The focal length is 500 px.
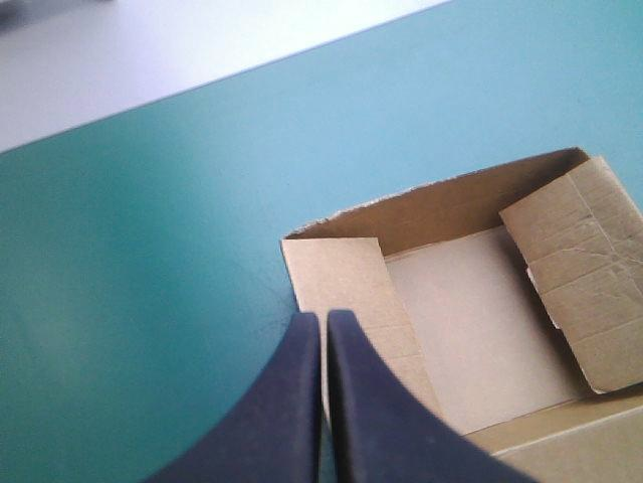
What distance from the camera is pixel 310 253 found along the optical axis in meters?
0.365

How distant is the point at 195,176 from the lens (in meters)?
0.569

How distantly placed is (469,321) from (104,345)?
13.79 inches

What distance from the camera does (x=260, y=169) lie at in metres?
0.569

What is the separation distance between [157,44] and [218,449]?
687 mm

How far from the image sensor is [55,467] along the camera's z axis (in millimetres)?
440

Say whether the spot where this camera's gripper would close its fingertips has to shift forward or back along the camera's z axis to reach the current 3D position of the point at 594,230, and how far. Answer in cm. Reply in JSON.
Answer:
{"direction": "forward", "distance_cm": 27.1}

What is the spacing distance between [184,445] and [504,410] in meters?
0.280

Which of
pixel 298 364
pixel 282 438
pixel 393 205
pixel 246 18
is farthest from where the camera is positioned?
pixel 246 18

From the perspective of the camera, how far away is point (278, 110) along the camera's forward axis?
0.607 metres

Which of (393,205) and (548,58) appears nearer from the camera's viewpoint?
(393,205)

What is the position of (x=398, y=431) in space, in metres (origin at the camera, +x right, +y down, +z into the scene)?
(0.011, 0.030, 0.069)

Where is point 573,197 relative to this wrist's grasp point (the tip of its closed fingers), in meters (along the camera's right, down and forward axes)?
(0.204, -0.047, 0.285)

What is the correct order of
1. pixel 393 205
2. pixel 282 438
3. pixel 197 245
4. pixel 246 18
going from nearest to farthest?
1. pixel 282 438
2. pixel 393 205
3. pixel 197 245
4. pixel 246 18

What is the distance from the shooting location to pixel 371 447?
2.57 inches

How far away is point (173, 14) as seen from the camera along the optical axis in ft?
2.275

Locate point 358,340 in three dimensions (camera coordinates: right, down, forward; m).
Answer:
(0.008, 0.025, 0.099)

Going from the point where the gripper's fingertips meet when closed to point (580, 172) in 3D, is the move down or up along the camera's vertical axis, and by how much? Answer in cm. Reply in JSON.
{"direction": "up", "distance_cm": 6.7}

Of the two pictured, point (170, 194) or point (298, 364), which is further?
point (170, 194)

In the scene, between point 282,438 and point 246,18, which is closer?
point 282,438

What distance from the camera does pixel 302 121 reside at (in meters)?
0.597

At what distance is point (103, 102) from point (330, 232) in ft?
1.289

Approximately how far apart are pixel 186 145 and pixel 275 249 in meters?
0.177

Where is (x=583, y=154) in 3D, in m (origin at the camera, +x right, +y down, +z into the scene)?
(0.210, -0.049, 0.397)

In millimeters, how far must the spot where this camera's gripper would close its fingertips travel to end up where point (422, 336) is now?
367

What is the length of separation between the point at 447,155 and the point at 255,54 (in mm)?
283

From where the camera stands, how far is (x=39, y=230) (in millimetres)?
547
